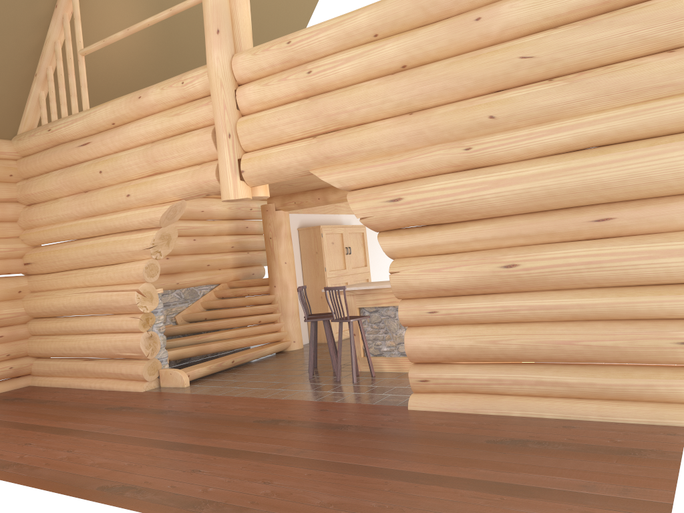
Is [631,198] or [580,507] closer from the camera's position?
[580,507]

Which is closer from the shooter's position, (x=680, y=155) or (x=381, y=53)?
(x=680, y=155)

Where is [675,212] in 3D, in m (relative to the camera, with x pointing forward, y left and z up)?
(5.06, -2.85, 0.37)

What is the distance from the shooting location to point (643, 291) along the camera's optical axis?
5.21 meters

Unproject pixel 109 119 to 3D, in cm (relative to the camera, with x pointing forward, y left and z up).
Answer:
(913, 358, 211)

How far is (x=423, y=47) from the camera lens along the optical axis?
6.26m

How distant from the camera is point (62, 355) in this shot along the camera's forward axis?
10.1 meters

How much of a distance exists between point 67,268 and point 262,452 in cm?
633

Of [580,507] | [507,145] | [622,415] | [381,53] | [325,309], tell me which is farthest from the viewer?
[325,309]

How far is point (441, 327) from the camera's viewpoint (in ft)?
20.6

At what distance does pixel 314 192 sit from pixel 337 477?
7.14 meters

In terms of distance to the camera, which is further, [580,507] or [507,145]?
[507,145]

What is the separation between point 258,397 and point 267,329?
3.71 meters

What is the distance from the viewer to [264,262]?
43.5 ft

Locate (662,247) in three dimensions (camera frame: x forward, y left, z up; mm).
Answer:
(5058, -2735, 77)

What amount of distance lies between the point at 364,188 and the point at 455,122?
1.36m

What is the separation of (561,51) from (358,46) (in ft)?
7.61

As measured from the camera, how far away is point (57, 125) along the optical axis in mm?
9817

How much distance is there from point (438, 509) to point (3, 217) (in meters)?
9.46

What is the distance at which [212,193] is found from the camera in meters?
8.12

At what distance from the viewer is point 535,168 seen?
560 cm

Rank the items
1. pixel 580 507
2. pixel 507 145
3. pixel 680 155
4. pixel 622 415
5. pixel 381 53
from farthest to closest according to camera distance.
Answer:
1. pixel 381 53
2. pixel 507 145
3. pixel 622 415
4. pixel 680 155
5. pixel 580 507

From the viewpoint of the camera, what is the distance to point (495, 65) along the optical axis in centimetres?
576
